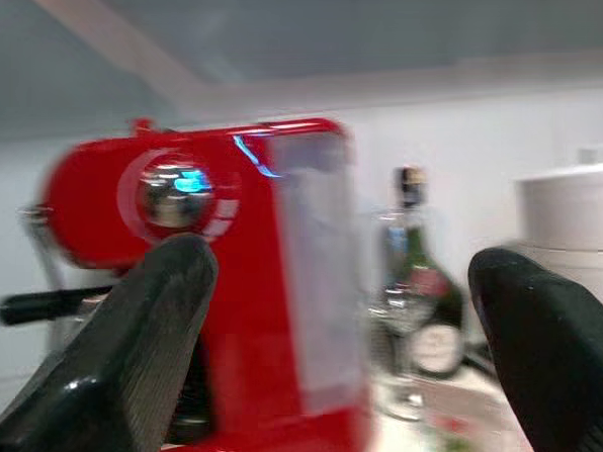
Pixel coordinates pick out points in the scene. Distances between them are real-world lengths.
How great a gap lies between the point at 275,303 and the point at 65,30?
44.3cm

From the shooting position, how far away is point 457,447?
196 mm

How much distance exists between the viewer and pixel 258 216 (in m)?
0.31

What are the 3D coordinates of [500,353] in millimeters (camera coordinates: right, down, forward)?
(41, 26, 85)

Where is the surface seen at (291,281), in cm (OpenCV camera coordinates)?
(-0.8, 4.3, 32.0)

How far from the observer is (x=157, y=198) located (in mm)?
292

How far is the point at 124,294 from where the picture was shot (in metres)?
0.07

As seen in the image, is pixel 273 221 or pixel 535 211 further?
pixel 535 211

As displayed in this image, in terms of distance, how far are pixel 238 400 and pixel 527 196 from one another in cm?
34.1

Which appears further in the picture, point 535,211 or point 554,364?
point 535,211

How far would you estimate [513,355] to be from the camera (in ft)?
0.26

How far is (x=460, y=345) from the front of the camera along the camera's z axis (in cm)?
45.2

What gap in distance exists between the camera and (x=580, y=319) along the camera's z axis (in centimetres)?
6.4

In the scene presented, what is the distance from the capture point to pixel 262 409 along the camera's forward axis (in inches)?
12.63

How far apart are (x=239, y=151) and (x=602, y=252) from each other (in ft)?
1.05

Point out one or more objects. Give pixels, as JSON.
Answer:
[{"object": "red machine", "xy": [248, 291]}]

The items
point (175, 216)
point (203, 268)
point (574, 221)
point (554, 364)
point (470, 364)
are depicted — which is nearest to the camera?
point (554, 364)
